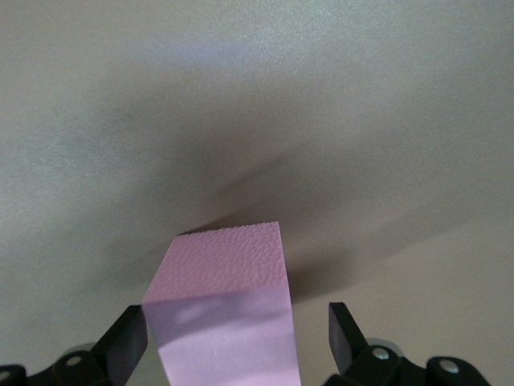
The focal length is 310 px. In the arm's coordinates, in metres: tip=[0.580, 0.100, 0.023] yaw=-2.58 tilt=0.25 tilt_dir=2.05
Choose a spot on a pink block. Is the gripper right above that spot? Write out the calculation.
Pink block: pixel (217, 303)
Spot straight below the gripper: (238, 307)
Gap right in the image ≈ -0.005 m
Gap up in the image ≈ 0.030 m
Image right, in the arm's axes = (cos(yaw), sin(yaw)) = (cos(-2.58), sin(-2.58)) = (-0.846, -0.533)
Image up, in the arm's axes = (-sin(yaw), cos(yaw)) = (0.533, -0.846)
Move = gap right × image right + gap up × image up = -0.005 × (-0.846, -0.533) + 0.030 × (0.533, -0.846) = (0.020, -0.023) m
Goal = tip + move = (0.580, 0.100) + (0.020, -0.023) = (0.600, 0.077) m
Length of the move = √(0.020² + (-0.023)²) = 0.030 m
Lined up (within 0.02 m)? 0.030 ≥ 0.02, so no
